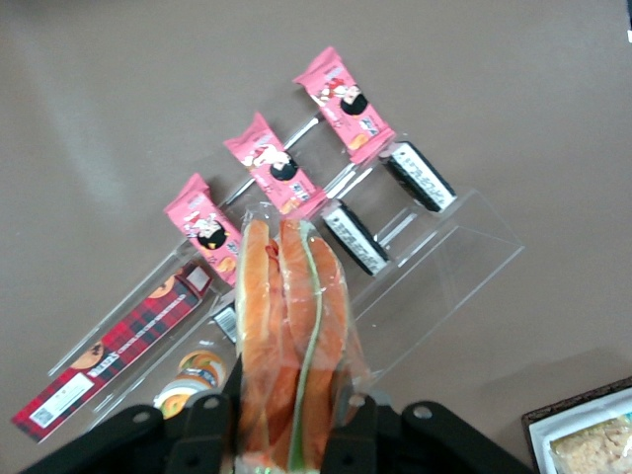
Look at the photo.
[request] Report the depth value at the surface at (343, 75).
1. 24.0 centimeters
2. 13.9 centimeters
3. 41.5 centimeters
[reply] 3. 41.5 centimeters
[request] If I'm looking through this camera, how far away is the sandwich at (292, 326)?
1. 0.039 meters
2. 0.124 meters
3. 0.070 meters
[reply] 2. 0.124 meters
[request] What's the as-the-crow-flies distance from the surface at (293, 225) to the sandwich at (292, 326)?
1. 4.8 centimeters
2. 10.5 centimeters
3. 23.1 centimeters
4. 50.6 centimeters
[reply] 1. 4.8 centimeters
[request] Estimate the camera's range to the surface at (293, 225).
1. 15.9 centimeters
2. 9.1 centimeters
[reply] 1. 15.9 centimeters
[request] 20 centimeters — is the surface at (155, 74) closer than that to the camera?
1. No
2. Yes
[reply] 1. No
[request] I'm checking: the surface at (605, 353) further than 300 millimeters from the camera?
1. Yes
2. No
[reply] 1. Yes
